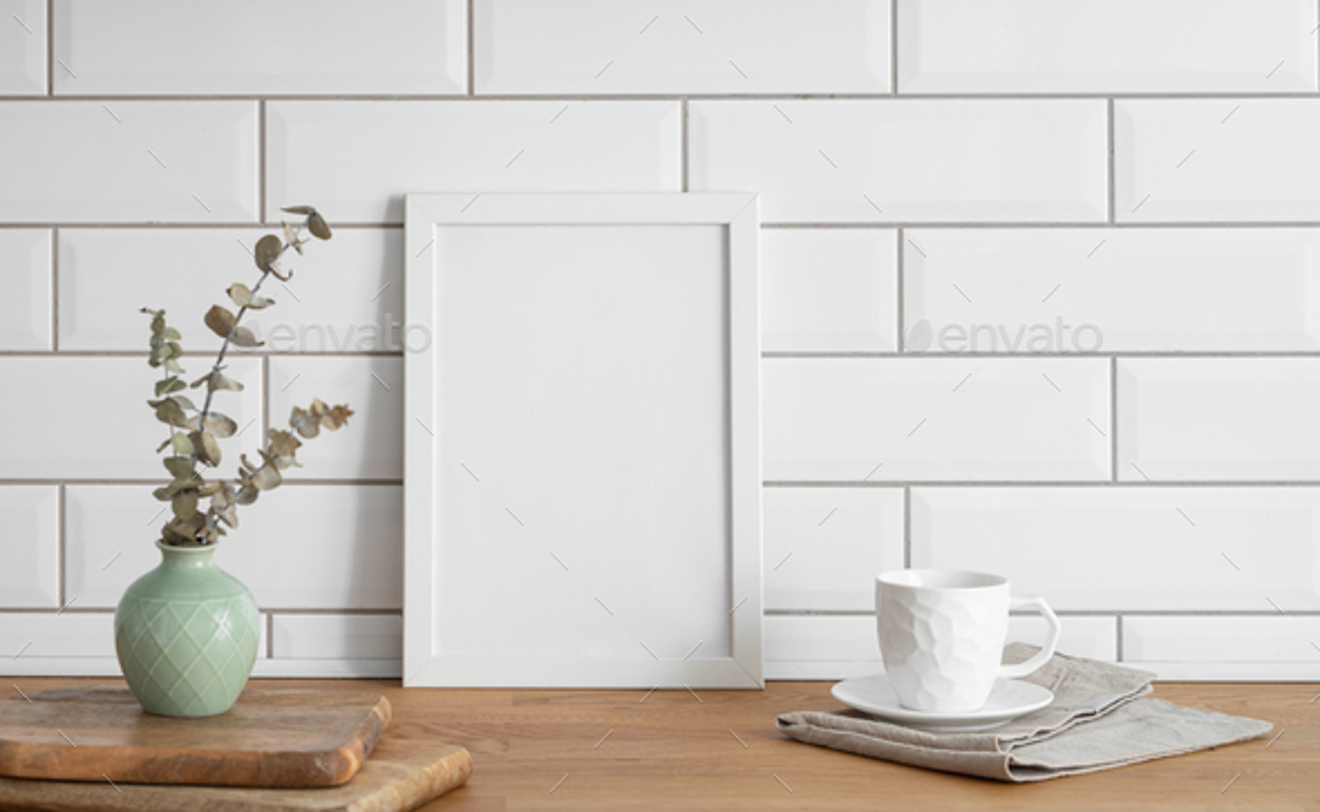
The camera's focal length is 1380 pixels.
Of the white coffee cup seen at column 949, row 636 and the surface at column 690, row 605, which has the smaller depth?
white coffee cup seen at column 949, row 636
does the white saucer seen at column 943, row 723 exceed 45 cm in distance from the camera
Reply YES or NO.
YES
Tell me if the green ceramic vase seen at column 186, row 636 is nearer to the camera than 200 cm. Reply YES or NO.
YES
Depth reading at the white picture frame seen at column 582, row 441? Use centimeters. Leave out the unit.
102
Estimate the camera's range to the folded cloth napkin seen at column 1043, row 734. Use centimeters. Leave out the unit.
85
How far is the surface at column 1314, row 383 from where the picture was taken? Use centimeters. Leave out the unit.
103
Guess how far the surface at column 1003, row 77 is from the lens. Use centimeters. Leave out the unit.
103
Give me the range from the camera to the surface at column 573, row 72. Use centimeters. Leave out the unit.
103
